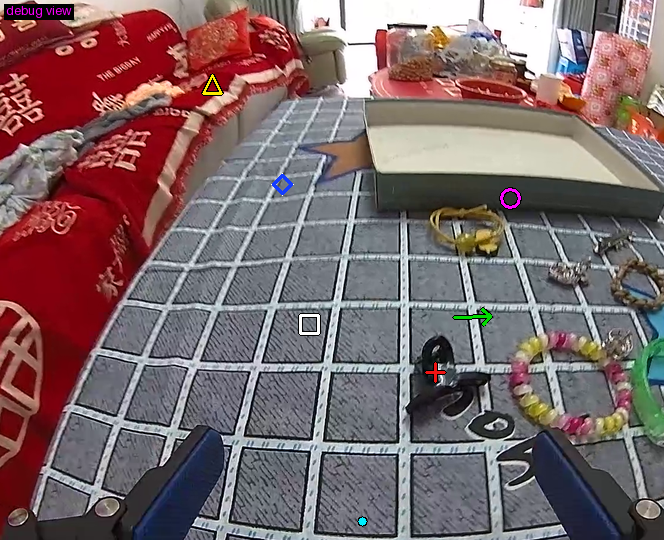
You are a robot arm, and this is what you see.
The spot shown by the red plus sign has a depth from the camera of 163 mm.
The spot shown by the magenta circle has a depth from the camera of 265 mm.
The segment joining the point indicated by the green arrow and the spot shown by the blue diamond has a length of 225 mm.
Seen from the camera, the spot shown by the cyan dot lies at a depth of 123 mm.
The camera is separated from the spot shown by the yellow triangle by 1363 mm.
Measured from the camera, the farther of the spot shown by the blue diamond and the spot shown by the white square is the spot shown by the blue diamond.
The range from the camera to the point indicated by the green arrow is 195 mm.
